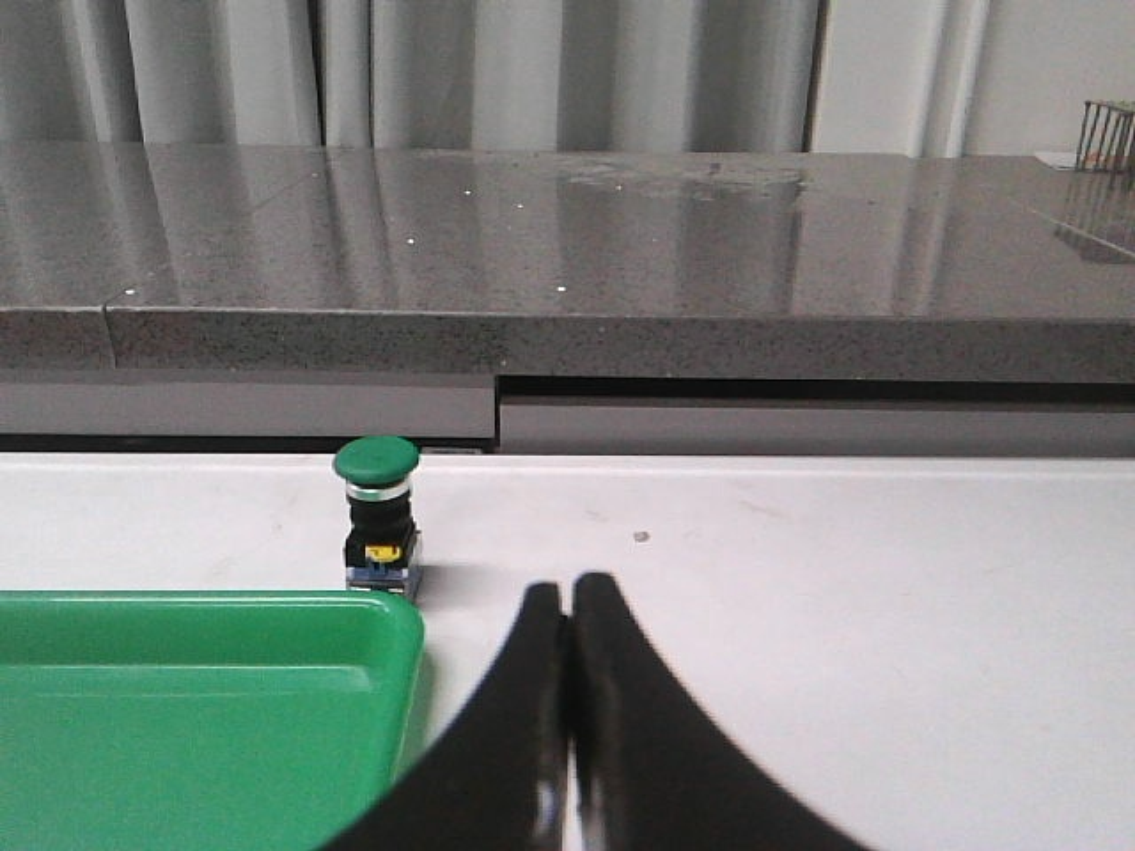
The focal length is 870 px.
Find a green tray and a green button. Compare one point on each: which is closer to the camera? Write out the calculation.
Green tray: pixel (180, 718), depth ≈ 35.7 cm
Green button: pixel (373, 461), depth ≈ 39.4 cm
Compare the depths: 35.7 < 39.4
Closer to the camera: green tray
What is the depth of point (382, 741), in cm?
31.6
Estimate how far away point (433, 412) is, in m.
0.56
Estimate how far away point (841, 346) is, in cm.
52.1
